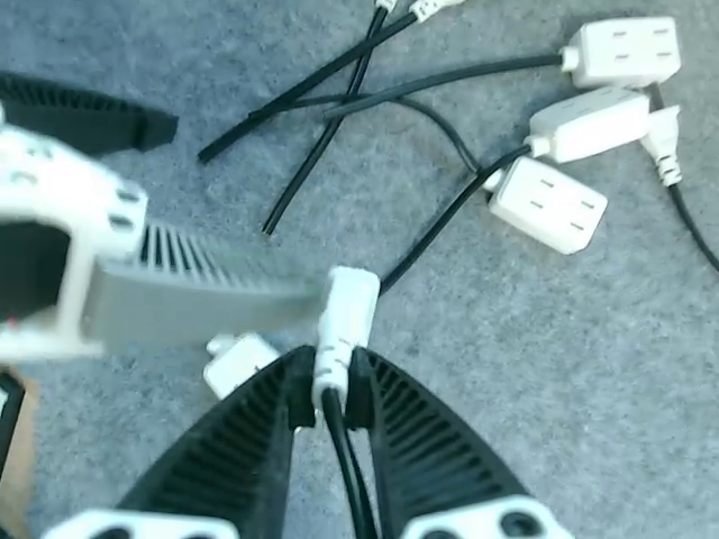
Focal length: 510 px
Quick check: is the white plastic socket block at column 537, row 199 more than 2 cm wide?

Yes

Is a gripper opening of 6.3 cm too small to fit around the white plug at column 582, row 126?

No

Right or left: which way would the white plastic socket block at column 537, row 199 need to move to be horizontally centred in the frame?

left

